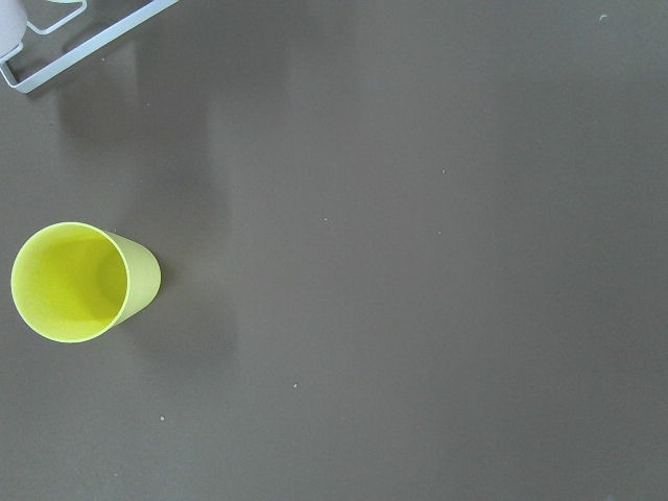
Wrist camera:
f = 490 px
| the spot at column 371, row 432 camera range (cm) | 38.5 |
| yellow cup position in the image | column 78, row 282 |
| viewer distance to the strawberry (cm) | no strawberry in view |
